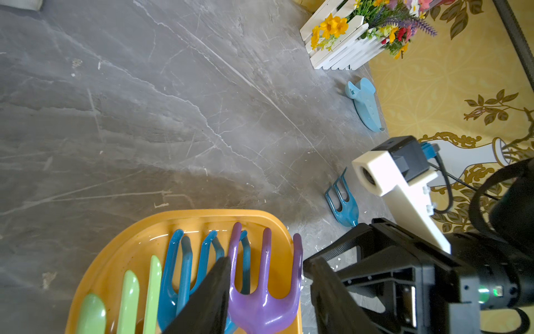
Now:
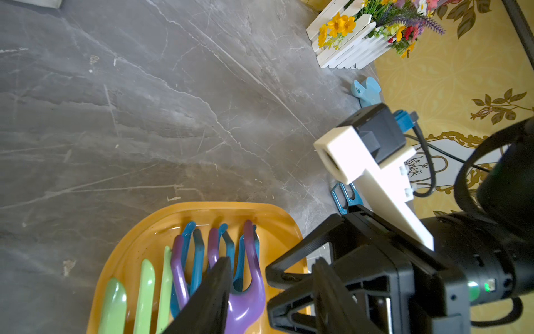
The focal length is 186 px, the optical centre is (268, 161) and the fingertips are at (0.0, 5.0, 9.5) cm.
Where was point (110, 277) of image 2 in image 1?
[87, 292]
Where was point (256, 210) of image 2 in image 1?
[247, 216]
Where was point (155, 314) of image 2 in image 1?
[140, 326]
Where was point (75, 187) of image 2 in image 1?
[56, 196]
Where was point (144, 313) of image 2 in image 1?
[128, 324]
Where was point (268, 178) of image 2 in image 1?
[260, 182]
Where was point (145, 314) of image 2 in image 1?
[128, 326]
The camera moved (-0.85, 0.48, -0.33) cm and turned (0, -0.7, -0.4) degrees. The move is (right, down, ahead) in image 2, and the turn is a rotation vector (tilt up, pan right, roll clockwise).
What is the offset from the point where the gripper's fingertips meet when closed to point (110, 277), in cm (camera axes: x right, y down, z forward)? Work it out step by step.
In image 1: (87, 292)
Lens distortion: small
With the camera's turn undone = (87, 292) rotated by (0, 0.7, 0.4) degrees = (90, 289)
Disparity in x = 90 - 110 = -20 px
Pixels from centre = 90 - 268 = -178 px
Depth = (focal length * move right - pixels from centre * move ahead) / disparity = (186 * (-0.85) - (-178) * (-0.33)) / (-20) = (-158.1 - 58.74) / (-20) = -216.84 / (-20) = 10.8 cm
Right of the camera ≈ -9.2 cm
Down from the camera ≈ 6.3 cm
Offset = (right, down, depth) - fingertips = (-9.2, 6.3, 10.8) - (0.0, 5.0, 9.5) = (-9.2, 1.3, 1.3) cm
Between the fingers? no
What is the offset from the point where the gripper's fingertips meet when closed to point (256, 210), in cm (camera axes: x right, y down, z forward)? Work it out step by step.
In image 1: (247, 216)
Lens distortion: small
With the camera's turn undone = (247, 216) rotated by (0, 0.7, 0.4) degrees = (249, 216)
Disparity in x = 249 - 256 = -7 px, too small to triangulate
Depth ≈ 17.5 cm
Right of the camera ≈ -1.2 cm
Down from the camera ≈ 4.2 cm
Offset = (right, down, depth) - fingertips = (-1.2, 4.2, 17.5) - (0.0, 5.0, 9.5) = (-1.2, -0.8, 8.0) cm
Between the fingers? no
